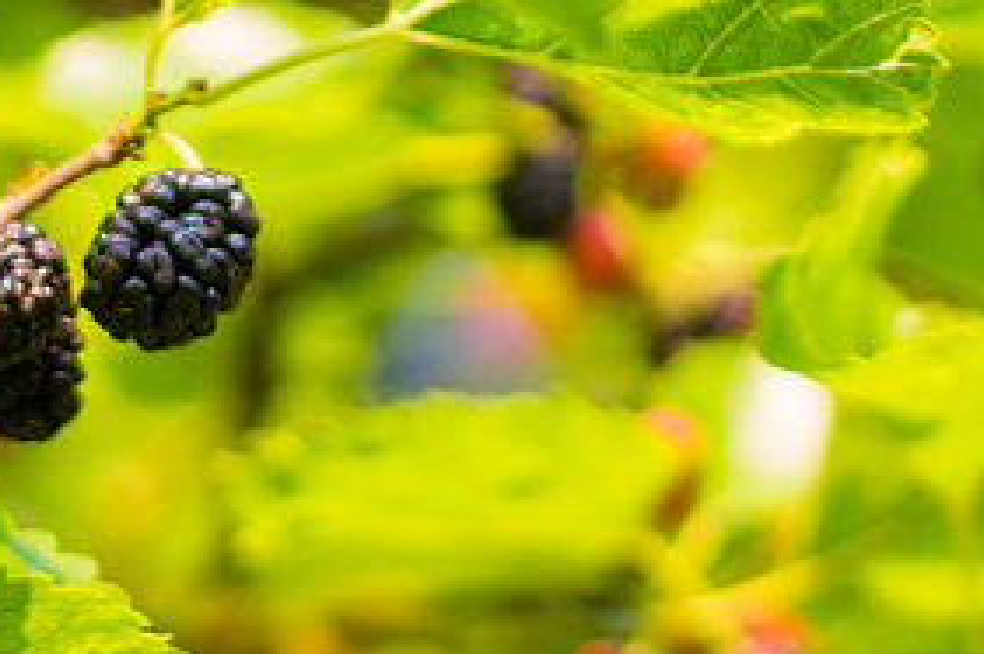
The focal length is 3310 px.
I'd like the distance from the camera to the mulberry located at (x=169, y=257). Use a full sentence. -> The distance from the camera to the mulberry located at (x=169, y=257) is 0.312 m.
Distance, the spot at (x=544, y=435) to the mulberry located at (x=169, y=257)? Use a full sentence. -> The spot at (x=544, y=435) and the mulberry located at (x=169, y=257) sit about 0.135 m from each other.
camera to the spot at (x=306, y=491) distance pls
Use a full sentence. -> The camera is separated from the spot at (x=306, y=491) by 0.436 m.
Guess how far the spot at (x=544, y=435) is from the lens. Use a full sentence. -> The depth of the spot at (x=544, y=435) is 0.435 m.
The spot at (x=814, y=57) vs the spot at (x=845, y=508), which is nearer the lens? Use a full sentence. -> Measured from the camera, the closer of the spot at (x=814, y=57) and the spot at (x=845, y=508) is the spot at (x=814, y=57).
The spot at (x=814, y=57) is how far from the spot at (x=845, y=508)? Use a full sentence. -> Going straight from the spot at (x=845, y=508) to the spot at (x=814, y=57) covers 0.162 m.
